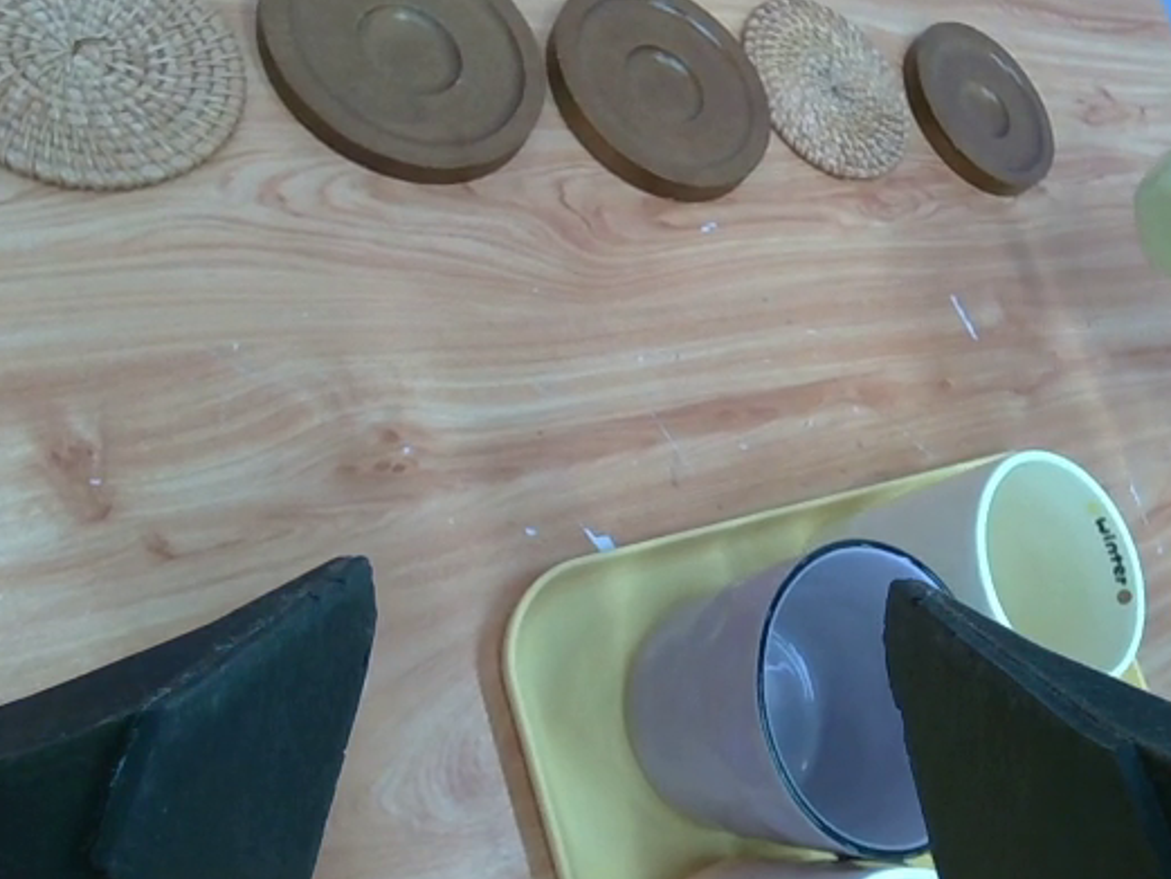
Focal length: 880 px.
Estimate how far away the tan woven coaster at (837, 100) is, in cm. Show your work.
True size ≈ 10.6 cm
Edge pixels: (751, 14), (898, 160)
Size in the image = √((898 − 751)² + (160 − 14)²) = 207 px
Depth = focal length × true size ÷ size in the image = 880 × 10.6 ÷ 207 = 45.1 cm
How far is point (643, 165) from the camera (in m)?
0.369
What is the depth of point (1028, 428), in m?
0.456
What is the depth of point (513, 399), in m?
0.322
